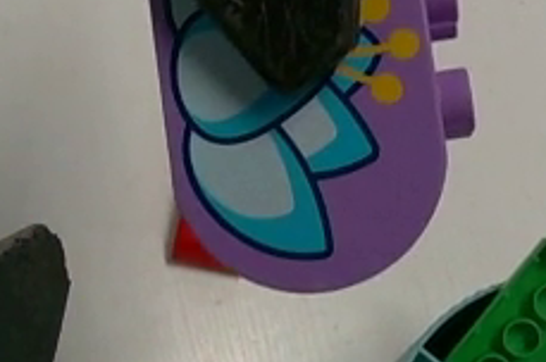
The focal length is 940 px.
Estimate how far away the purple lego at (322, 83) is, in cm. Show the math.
Actual span ≈ 3.8 cm
Opposite edges: (164, 108), (435, 66)
Apparent span = sqrt((435 - 164)^2 + (108 - 66)^2) = 274 px
Depth = focal length * actual span / apparent span = 940 * 3.8 / 274 = 13.0 cm
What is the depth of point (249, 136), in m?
0.13
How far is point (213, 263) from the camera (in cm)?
39.7
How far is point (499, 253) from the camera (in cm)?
44.1
